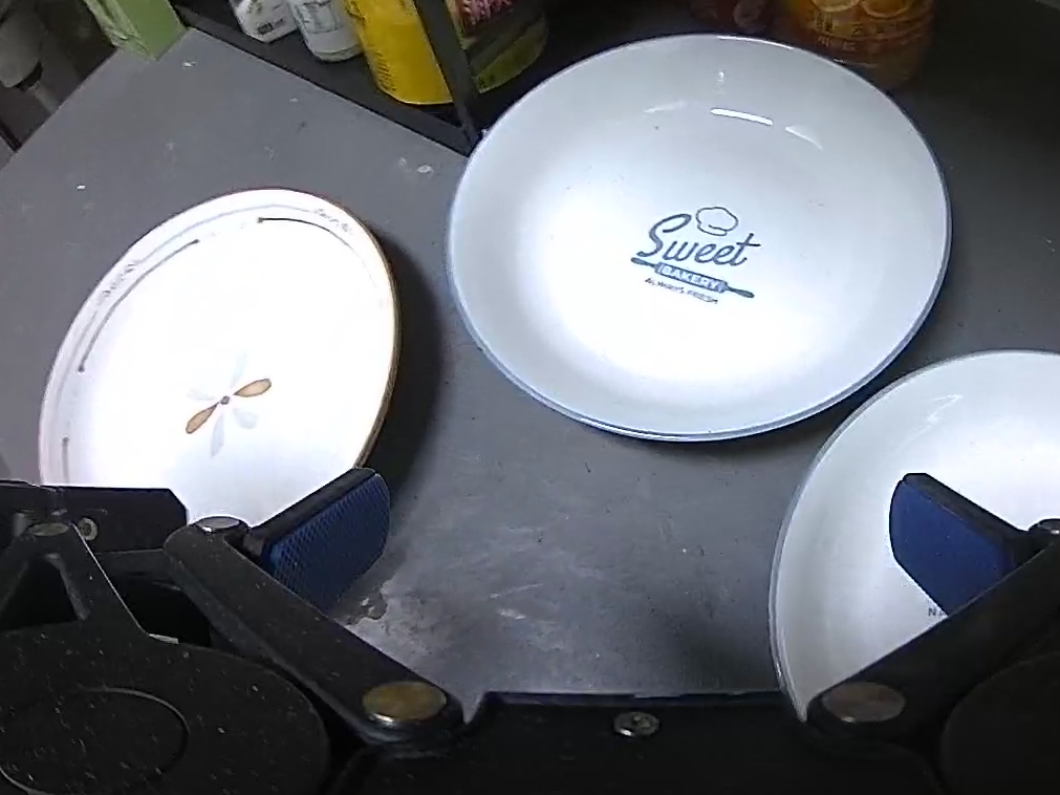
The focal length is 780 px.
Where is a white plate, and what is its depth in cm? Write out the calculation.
Location: (785, 195)
Edge pixels: (449, 237), (949, 237)
Apparent size = 949 - 449 = 500 px
True size ≈ 19.9 cm
Distance = focal length × true size / apparent size = 780 × 19.9 / 500 = 31.0 cm
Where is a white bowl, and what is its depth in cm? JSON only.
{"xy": [1036, 436], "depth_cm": 24.4}
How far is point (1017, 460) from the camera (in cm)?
24.3
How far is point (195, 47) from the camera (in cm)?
48.7
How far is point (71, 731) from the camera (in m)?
0.04
